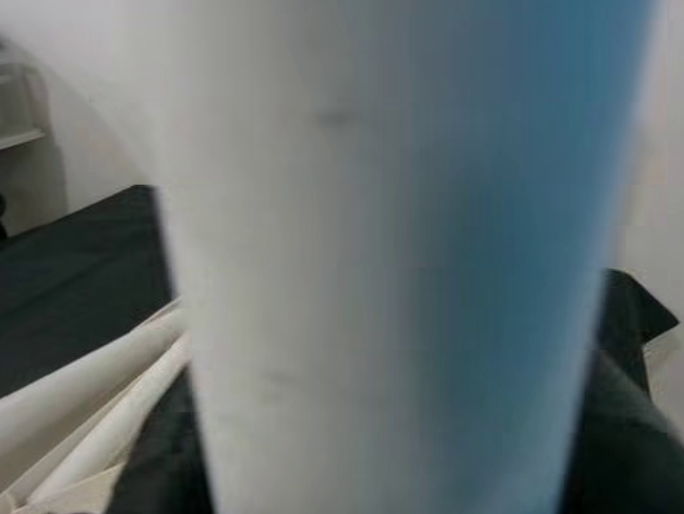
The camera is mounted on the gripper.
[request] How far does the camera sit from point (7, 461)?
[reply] 35.7 cm
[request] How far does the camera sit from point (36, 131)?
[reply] 90.6 cm
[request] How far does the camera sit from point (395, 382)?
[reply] 6.1 cm
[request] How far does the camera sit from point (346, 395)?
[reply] 6.2 cm
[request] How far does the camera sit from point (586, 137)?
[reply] 5.7 cm
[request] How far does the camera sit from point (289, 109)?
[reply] 5.0 cm
